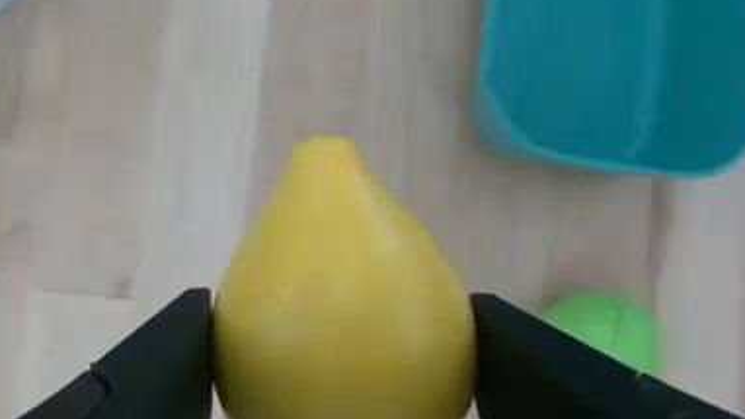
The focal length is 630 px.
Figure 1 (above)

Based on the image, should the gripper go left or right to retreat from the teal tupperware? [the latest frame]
Left
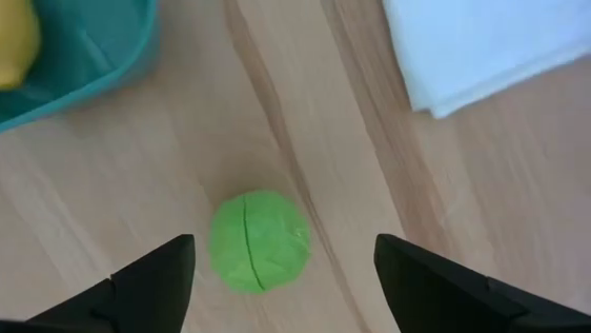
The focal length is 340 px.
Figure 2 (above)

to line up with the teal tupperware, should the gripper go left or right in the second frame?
Left
